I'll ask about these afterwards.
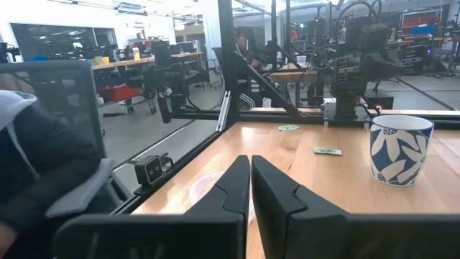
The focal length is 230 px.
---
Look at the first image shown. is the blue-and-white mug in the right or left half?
right
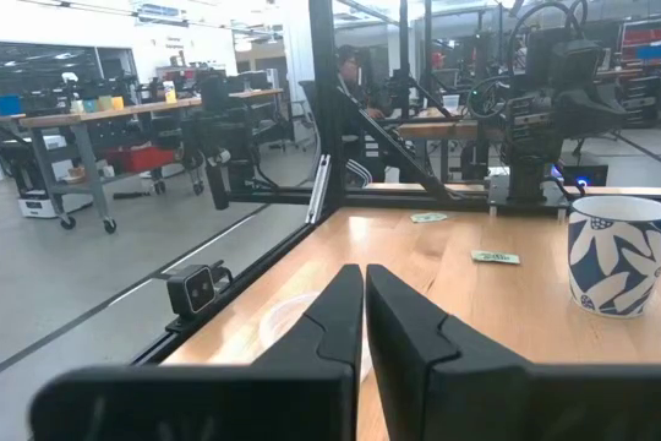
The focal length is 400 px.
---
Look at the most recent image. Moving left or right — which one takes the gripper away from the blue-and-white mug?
left
